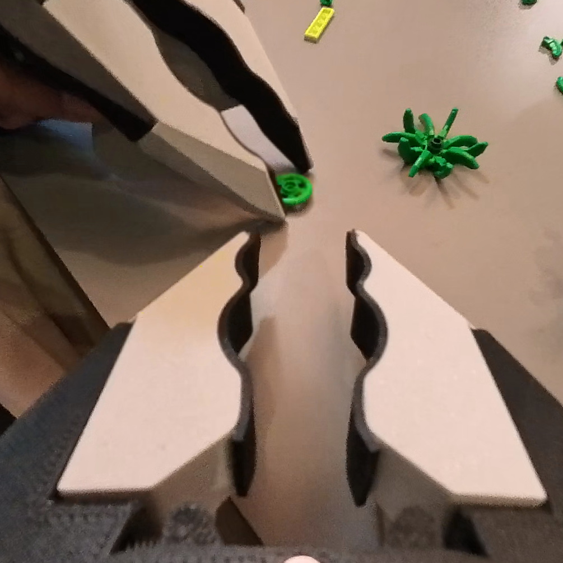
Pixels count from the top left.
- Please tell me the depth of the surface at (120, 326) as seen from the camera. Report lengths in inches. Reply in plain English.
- In this image, the depth of the surface at (120, 326) is roughly 3.7 inches.
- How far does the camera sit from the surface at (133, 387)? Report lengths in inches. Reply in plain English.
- The surface at (133, 387) appears at a camera distance of 3.2 inches.
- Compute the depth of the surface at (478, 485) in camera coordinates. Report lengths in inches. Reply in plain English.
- Relative to the camera, the surface at (478, 485) sits at a depth of 2.5 inches.
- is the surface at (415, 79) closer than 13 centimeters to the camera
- Nope
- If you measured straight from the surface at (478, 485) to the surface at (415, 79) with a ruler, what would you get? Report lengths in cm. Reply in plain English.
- The vector from the surface at (478, 485) to the surface at (415, 79) has a length of 23.0 centimeters.
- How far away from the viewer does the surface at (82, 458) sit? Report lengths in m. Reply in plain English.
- The surface at (82, 458) lies at roughly 0.069 meters from the camera.
